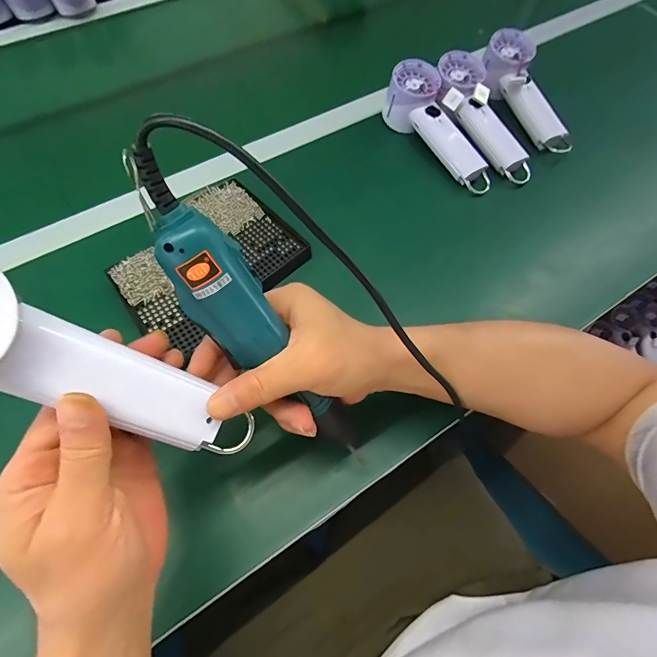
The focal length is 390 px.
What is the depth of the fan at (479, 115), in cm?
50.3
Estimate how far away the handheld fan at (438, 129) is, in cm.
50.8
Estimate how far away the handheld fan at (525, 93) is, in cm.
53.3
